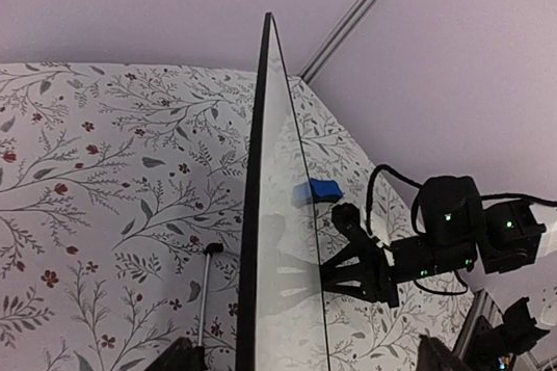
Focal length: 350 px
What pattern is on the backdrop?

Leafy branches with small reddish flowers

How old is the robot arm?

Can't tell from the photo

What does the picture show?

A black robot arm reaches toward a pale upright panel with a blue object on it, in front of a surface patterned with leaves and flowers.

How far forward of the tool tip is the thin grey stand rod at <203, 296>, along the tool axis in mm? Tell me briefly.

Around 201 millimeters forward.

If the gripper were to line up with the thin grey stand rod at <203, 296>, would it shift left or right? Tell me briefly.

Looks like left.

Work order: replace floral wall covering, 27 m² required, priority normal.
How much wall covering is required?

The work order requires 27 m² of wall covering.

